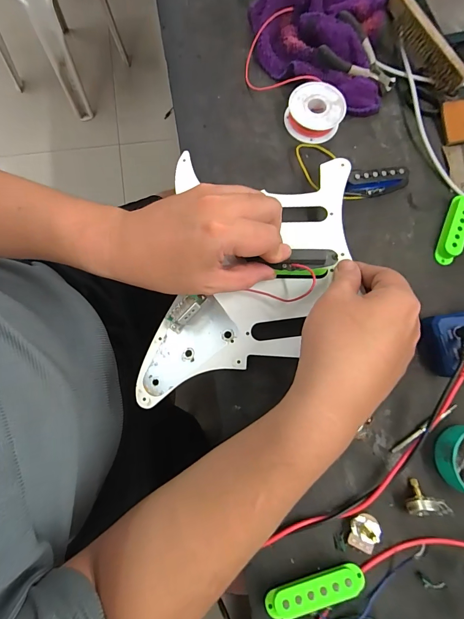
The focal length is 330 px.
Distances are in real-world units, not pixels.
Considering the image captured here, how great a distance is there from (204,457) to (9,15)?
1.788 meters

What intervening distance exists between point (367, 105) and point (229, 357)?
1.079 ft

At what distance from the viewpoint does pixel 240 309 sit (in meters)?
0.321

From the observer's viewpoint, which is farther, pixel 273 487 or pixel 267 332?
pixel 267 332

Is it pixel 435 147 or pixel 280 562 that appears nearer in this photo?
pixel 280 562

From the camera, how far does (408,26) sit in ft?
1.252

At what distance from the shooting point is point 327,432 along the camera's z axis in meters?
0.219

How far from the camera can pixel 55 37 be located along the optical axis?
958 mm

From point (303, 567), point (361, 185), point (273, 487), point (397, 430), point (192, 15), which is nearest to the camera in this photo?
point (273, 487)

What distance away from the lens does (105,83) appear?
1369 millimetres

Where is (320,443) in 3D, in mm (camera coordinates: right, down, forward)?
(57, 88, 218)

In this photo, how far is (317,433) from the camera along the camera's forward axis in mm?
218

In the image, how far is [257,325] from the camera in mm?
315

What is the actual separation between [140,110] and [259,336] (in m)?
1.339

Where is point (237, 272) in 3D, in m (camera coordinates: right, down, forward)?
(0.004, -0.032, 0.281)

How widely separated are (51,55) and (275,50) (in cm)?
104.4

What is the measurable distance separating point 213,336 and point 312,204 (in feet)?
0.550

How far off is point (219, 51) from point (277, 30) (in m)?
0.070

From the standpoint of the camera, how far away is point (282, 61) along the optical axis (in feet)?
1.268

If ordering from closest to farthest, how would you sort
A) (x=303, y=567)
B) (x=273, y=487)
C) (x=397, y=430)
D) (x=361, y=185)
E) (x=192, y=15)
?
(x=273, y=487), (x=303, y=567), (x=397, y=430), (x=361, y=185), (x=192, y=15)

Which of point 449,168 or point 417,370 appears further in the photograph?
point 449,168

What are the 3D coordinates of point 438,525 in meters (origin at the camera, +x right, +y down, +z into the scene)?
(0.178, 0.188, 0.298)

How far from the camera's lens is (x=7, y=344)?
27.6 centimetres
